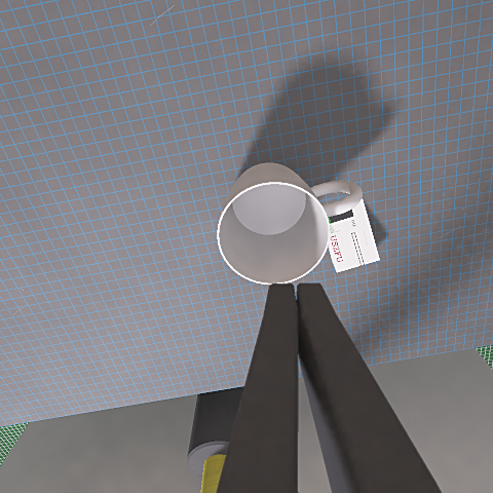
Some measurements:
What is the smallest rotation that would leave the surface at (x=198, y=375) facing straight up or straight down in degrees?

Approximately 0 degrees.

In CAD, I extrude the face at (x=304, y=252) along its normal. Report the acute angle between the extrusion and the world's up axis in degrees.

Approximately 87 degrees.

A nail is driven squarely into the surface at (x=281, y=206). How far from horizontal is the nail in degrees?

Approximately 90 degrees.

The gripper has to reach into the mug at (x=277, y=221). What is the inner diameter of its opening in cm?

Approximately 8.1 centimetres.

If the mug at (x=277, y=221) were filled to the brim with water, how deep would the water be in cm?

Approximately 7.9 centimetres.

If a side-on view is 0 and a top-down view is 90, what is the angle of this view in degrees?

Approximately 63 degrees.

